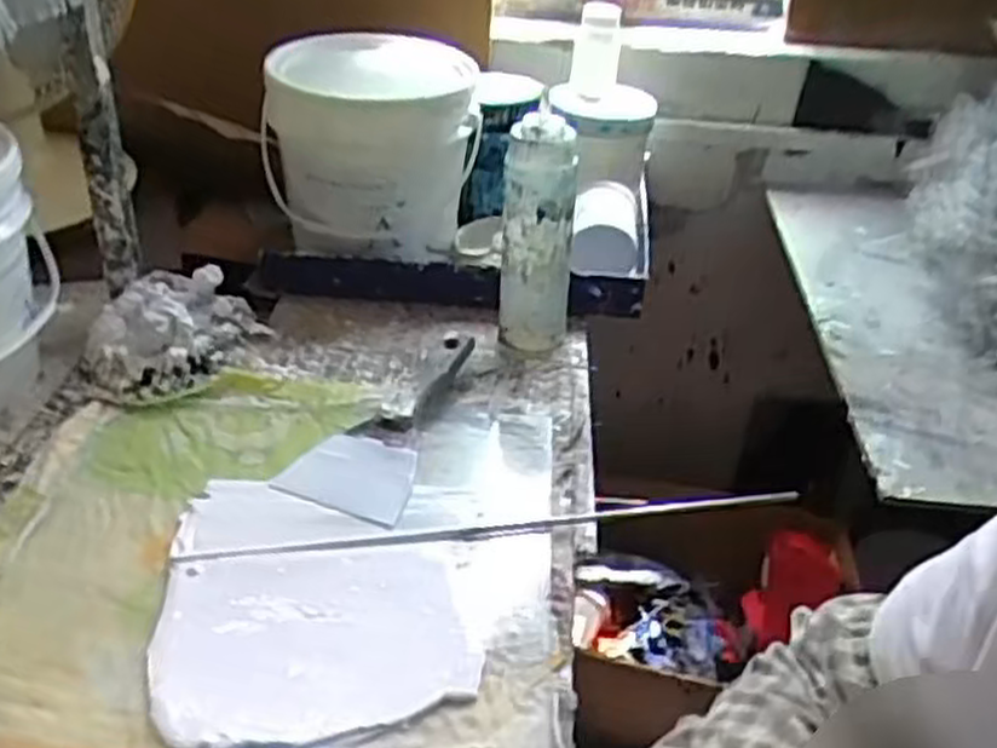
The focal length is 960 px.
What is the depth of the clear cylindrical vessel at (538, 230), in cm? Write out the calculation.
Opposite edges: (544, 110), (529, 352)
True size ≈ 21.4 cm
Apparent size = √((544 - 529)² + (352 - 110)²) = 242 px
Depth = focal length · true size / apparent size = 960 · 21.4 / 242 = 84.9 cm
